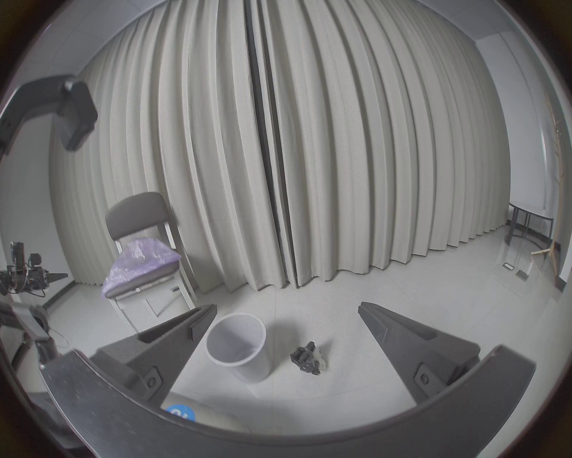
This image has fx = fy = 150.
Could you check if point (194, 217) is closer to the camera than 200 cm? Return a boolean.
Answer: True
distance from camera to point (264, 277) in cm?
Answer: Close to 104.2 cm.
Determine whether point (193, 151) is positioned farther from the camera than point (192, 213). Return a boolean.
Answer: False
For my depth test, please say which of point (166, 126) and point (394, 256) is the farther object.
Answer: It would be point (394, 256).
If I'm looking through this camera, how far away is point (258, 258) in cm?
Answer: Looks like 99.6 cm.
